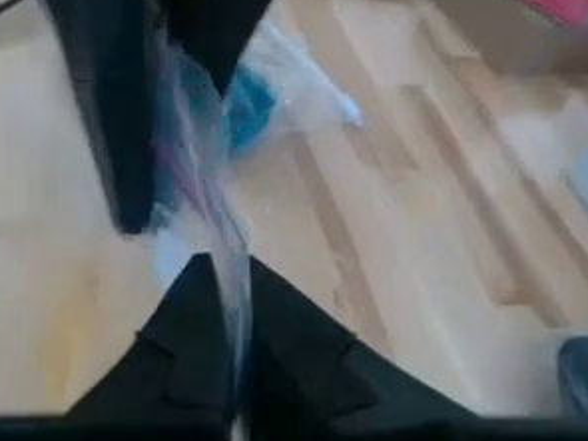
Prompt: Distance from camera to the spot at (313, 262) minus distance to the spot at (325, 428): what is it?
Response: 289 mm

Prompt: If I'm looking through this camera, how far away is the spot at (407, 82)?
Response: 493 mm

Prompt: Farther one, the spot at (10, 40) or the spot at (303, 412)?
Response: The spot at (10, 40)

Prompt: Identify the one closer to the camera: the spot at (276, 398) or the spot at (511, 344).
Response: The spot at (276, 398)

